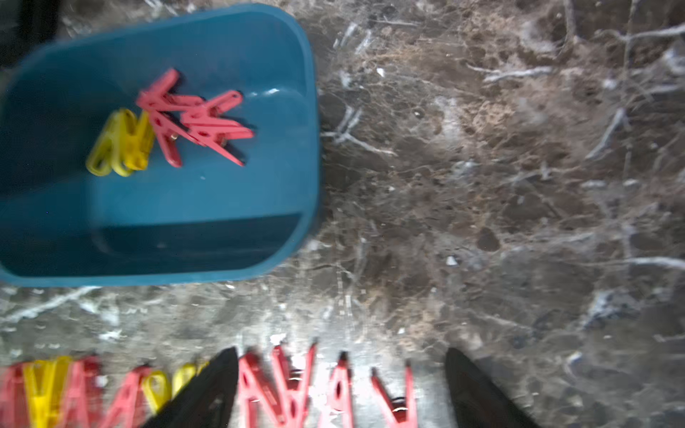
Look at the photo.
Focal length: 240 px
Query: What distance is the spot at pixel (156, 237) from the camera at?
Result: 21.7 cm
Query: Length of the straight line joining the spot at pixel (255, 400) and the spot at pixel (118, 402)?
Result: 11.6 cm
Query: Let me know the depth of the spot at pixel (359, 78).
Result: 21.0 cm
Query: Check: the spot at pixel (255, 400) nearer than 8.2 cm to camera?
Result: no
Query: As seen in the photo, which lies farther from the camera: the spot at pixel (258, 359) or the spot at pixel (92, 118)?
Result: the spot at pixel (92, 118)
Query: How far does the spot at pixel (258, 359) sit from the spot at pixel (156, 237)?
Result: 13.7 cm
